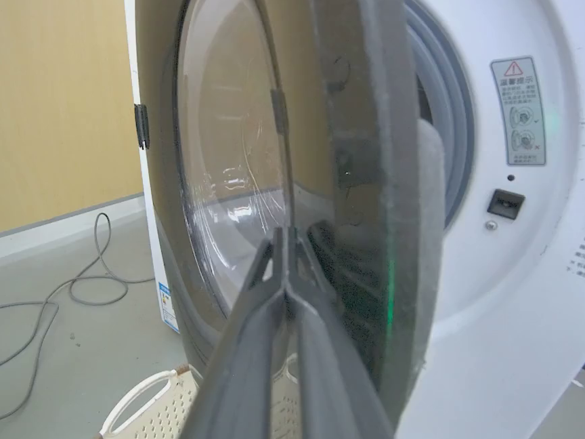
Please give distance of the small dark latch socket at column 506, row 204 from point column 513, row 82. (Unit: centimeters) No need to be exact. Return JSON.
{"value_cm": 10}
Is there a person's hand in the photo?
No, there is no person's hand in view.
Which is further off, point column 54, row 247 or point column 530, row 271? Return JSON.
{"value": "point column 54, row 247"}
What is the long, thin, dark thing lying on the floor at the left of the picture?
It is a loosely curled cable.
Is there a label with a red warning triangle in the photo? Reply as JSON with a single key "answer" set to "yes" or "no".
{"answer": "yes"}
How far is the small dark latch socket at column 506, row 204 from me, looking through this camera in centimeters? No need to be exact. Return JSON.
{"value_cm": 28}
